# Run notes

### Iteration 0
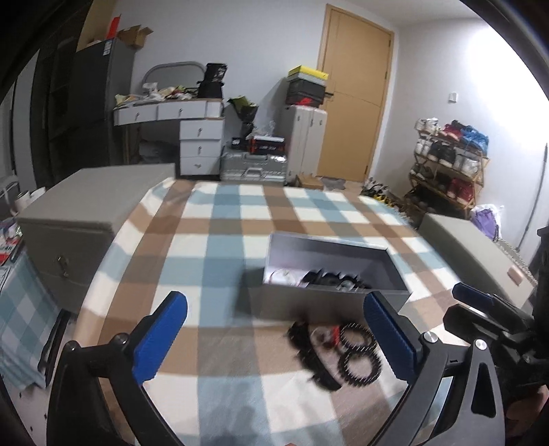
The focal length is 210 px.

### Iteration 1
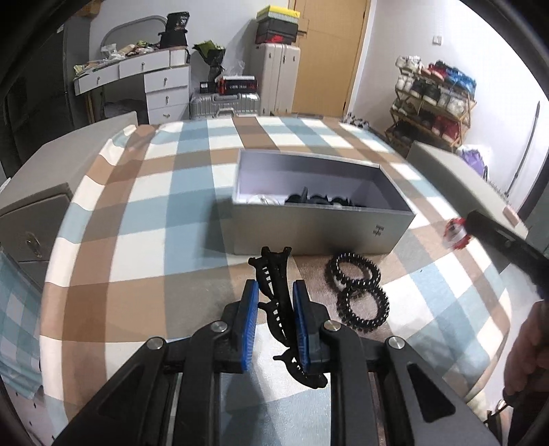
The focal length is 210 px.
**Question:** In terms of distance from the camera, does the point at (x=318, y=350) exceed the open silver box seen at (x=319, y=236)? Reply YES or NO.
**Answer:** NO.

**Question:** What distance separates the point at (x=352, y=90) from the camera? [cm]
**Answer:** 192.2 centimetres.

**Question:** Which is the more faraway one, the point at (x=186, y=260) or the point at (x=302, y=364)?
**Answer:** The point at (x=186, y=260).

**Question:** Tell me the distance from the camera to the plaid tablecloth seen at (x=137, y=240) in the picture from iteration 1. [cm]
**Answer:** 19.8 centimetres.

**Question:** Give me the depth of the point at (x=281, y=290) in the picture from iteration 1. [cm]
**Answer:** 11.7 centimetres.

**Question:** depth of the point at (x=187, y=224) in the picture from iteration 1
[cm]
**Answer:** 22.2 centimetres.

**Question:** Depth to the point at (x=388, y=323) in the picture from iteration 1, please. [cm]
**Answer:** 16.8 centimetres.

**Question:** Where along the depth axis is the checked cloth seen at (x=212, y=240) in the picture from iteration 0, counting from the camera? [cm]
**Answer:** 35.6 centimetres.

